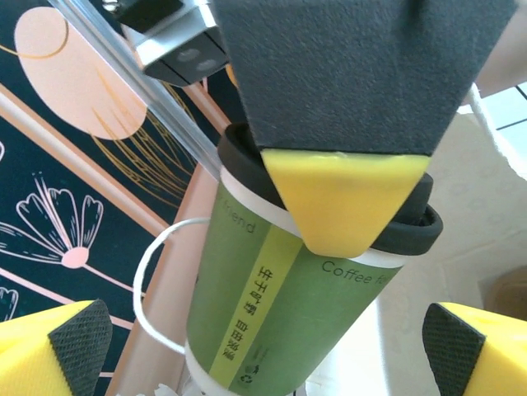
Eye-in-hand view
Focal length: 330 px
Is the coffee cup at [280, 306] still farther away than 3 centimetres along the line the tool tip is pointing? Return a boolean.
false
